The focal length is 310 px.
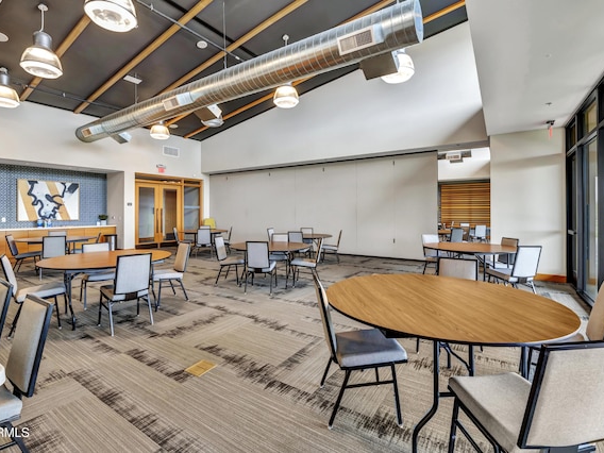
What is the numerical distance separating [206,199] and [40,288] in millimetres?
8789

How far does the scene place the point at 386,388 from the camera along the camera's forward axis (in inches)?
95.3

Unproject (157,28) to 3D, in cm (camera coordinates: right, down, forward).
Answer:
(-250, -343, 528)

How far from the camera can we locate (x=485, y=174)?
1222 cm

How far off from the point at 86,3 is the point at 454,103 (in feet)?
22.3

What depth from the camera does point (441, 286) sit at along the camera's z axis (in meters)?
2.41

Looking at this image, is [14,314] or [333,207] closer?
[14,314]

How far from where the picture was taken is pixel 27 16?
463cm

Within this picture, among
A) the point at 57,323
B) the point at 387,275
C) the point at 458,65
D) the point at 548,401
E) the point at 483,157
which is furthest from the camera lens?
the point at 483,157

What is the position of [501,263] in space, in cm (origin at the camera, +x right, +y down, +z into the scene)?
(341, 63, 538)

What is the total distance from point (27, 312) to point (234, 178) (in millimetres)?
10293

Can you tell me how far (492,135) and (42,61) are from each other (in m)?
7.43

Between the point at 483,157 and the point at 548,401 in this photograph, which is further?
the point at 483,157

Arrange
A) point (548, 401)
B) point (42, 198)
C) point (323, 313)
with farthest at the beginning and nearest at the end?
point (42, 198) → point (323, 313) → point (548, 401)

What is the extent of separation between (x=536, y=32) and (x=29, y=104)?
398 inches

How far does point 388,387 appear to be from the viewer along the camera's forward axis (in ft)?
8.00

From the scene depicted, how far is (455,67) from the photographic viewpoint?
22.6 ft

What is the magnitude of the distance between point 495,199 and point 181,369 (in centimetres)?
643

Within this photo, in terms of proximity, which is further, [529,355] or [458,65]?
[458,65]

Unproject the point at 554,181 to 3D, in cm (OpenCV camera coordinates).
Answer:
(474, -85, 592)

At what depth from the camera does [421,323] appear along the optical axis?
63.1 inches

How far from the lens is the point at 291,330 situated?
11.7ft

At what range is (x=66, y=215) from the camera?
29.9ft
